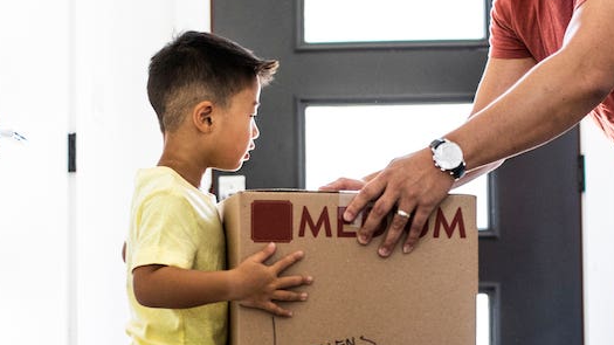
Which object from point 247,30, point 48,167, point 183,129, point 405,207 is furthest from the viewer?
point 247,30

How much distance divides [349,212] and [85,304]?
4.80 feet

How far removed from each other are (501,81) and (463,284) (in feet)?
2.07

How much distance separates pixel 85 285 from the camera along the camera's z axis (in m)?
2.62

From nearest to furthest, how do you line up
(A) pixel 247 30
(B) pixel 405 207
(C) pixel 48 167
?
1. (B) pixel 405 207
2. (C) pixel 48 167
3. (A) pixel 247 30

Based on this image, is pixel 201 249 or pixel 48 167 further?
pixel 48 167

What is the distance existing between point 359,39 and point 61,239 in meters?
0.96

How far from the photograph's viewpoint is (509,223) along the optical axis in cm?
282

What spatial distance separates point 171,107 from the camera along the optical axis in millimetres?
1722

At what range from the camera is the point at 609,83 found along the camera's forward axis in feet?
4.47

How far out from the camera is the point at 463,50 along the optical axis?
2898 mm

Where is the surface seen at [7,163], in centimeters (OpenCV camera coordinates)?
(-58, -2, 209)

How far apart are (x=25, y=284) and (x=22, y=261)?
0.16 ft

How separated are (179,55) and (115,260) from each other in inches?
48.8

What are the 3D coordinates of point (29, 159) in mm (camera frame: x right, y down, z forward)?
(-580, -27, 2248)

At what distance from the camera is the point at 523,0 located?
179cm

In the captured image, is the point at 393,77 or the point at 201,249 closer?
the point at 201,249

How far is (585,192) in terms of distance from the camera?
2.83m

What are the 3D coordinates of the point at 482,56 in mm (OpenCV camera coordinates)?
(452, -297, 2886)

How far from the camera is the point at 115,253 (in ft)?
9.40

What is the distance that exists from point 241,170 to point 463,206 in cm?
150

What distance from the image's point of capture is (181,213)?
1442mm

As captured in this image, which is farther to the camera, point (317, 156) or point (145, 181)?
point (317, 156)
